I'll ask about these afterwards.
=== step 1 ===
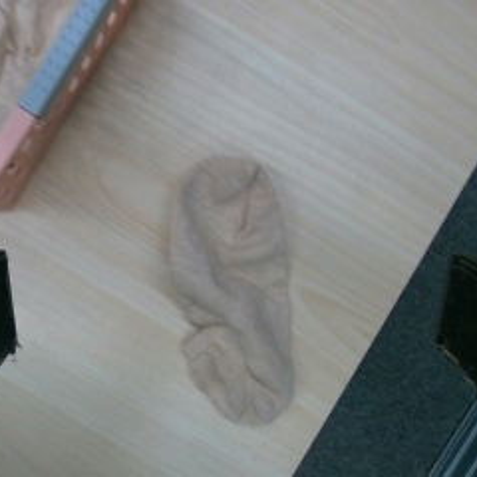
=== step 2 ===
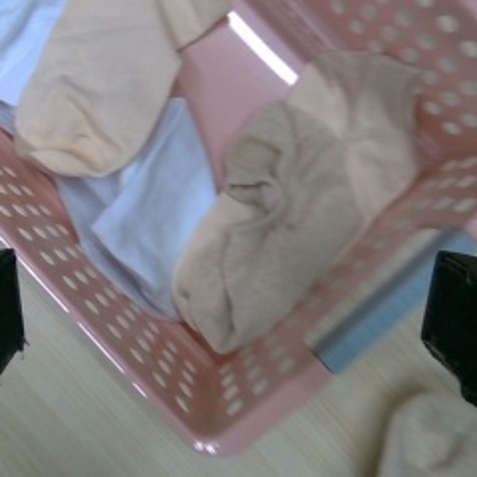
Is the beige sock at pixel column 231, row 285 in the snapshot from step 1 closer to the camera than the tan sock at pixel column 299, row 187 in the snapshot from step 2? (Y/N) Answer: N
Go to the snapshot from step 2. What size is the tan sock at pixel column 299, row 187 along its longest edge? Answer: approximately 13.2 centimeters
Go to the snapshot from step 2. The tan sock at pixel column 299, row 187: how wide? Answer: approximately 7.0 centimeters
